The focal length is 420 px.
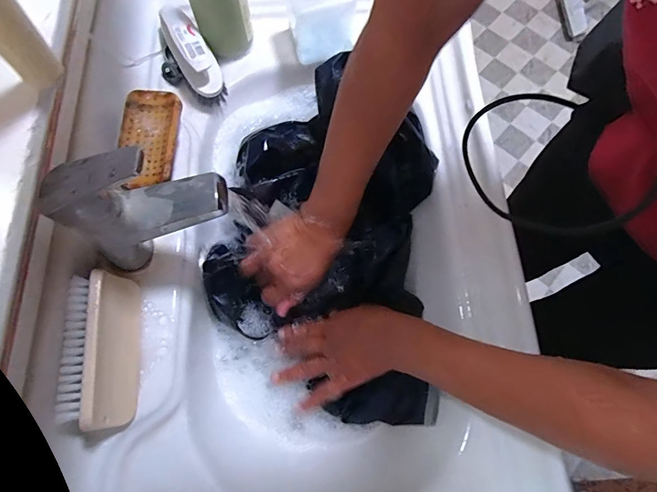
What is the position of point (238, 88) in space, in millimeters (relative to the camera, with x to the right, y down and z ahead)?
(-123, -216, 570)

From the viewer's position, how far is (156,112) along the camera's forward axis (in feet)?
1.589

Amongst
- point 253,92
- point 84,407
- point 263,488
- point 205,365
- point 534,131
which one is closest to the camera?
point 84,407

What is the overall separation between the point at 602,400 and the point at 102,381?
0.390 meters

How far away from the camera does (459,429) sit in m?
0.426

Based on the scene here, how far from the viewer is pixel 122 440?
1.301ft

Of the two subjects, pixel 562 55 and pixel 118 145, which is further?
pixel 562 55

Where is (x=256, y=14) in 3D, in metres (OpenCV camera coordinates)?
(-0.101, -0.324, 0.585)

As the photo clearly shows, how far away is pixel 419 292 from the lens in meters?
0.513

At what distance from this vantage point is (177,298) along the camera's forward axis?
447 millimetres

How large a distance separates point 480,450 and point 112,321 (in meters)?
0.373

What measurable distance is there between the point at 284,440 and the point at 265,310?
157 millimetres

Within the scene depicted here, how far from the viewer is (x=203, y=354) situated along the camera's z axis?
1.661 ft

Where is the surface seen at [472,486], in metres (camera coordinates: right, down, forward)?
(0.137, 0.229, 0.398)

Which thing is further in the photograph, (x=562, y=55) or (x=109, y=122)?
(x=562, y=55)

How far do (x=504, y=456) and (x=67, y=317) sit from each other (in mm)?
424

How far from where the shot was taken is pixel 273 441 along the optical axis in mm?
479

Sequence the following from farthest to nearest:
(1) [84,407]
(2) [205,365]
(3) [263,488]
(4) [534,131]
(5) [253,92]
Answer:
(4) [534,131]
(5) [253,92]
(2) [205,365]
(3) [263,488]
(1) [84,407]

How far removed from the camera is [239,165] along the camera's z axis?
55.5 cm

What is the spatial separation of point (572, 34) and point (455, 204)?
1562 millimetres

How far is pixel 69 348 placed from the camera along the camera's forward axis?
1.202 ft

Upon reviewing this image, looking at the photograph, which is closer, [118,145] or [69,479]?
[69,479]

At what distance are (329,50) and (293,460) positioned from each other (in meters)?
0.514
